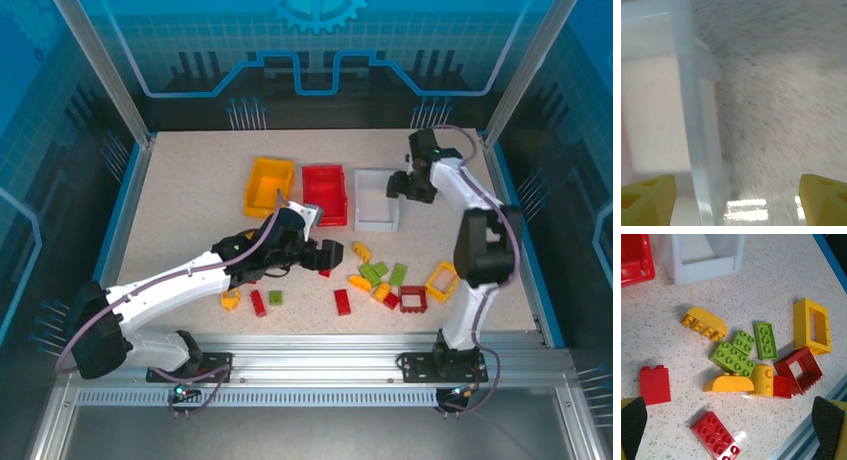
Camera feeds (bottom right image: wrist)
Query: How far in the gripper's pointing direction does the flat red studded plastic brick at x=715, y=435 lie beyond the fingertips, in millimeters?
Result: Around 99 millimeters.
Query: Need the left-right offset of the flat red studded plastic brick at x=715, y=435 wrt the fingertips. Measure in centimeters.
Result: Left: 1.7 centimeters.
